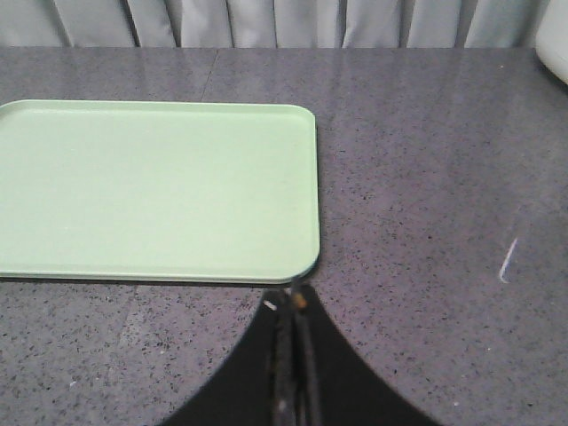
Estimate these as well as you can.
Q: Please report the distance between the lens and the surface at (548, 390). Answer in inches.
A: about 10.7 in
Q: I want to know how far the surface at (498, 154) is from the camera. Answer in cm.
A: about 46.0 cm
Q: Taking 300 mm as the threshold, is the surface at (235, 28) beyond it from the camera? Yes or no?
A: yes
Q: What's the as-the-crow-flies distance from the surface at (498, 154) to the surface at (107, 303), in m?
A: about 0.399 m
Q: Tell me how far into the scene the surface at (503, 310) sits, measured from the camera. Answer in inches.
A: about 12.4 in
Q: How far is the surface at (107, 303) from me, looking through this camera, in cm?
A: about 32.2 cm
